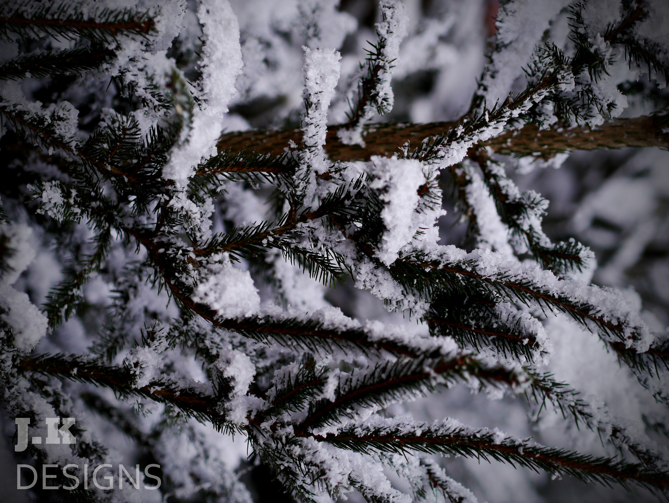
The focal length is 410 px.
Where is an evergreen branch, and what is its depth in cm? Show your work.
Pixel: (519, 292)
Edge pixels: (358, 247), (666, 354)
Apparent size = sqrt((666 - 358)**2 + (354 - 247)**2) = 326 px
True size ~ 20.9 cm
Depth = focal length * true size / apparent size = 410 * 20.9 / 326 = 26.3 cm
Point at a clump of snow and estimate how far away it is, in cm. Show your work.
Pixel: (316, 114)
Edge pixels: (307, 200), (323, 49)
Apparent size = sqrt((323 - 307)**2 + (200 - 49)**2) = 152 px
True size ~ 10.0 cm
Depth = focal length * true size / apparent size = 410 * 10.0 / 152 = 27.0 cm
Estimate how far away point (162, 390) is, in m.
0.273
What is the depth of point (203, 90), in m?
0.248
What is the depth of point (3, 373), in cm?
27.2
